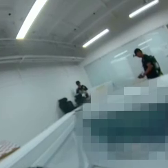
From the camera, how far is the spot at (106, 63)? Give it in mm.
5844 millimeters
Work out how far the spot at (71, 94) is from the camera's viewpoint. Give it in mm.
4826 millimeters
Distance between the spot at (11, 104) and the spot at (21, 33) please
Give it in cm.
200.3 centimeters
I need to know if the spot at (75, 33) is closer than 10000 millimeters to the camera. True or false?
true
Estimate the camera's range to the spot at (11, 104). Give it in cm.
253.7 centimeters
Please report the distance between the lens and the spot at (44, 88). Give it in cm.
378.1 centimeters
